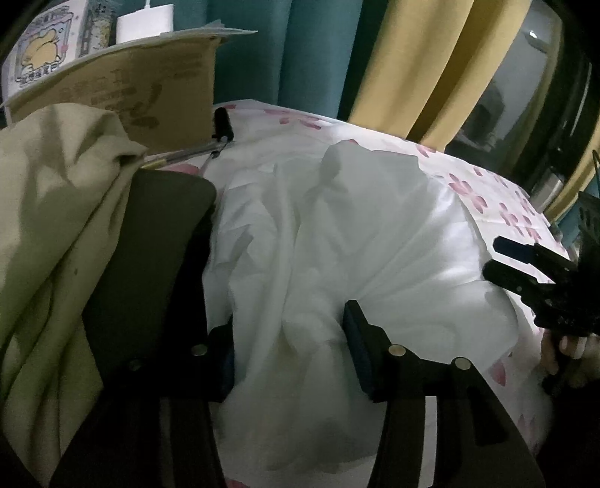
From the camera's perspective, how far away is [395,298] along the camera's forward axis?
0.441 ft

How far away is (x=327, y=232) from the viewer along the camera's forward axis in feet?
0.47

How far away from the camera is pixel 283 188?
0.517 feet

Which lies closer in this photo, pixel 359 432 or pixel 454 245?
pixel 359 432

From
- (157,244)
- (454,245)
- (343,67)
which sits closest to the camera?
(157,244)

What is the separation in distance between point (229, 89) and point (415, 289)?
0.38 m

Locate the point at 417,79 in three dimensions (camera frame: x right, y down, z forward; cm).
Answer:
(20.5, -28.4, 28.0)

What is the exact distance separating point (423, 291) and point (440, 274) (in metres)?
0.02

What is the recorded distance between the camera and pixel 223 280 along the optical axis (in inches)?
4.45

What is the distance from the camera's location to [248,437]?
0.07m

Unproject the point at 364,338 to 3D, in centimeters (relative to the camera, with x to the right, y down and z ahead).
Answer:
(2.7, 3.8, 8.8)

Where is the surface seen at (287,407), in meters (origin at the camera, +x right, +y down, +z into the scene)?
(-0.004, 0.070, 0.083)

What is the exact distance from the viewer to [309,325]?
10.5cm

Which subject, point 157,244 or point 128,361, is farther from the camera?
point 157,244

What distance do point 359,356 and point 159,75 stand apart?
0.26 m

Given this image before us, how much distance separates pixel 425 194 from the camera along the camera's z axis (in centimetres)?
18.1

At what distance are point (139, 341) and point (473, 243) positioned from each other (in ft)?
0.84

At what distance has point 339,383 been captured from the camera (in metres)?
0.09

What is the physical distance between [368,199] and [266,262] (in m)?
0.09

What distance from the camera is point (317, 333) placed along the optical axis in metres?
0.10

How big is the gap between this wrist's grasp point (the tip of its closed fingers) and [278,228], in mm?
46

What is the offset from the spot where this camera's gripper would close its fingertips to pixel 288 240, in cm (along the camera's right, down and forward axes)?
(-0.5, -3.8, 0.0)

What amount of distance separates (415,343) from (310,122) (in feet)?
1.11

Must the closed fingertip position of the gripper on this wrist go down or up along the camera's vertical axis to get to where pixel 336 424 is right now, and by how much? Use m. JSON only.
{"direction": "down", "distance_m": 0.044}

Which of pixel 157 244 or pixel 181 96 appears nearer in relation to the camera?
pixel 157 244

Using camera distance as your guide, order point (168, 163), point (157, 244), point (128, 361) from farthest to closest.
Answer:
point (168, 163), point (157, 244), point (128, 361)

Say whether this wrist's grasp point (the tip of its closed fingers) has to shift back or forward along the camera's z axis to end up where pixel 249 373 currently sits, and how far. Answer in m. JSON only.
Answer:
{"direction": "back", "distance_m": 0.048}
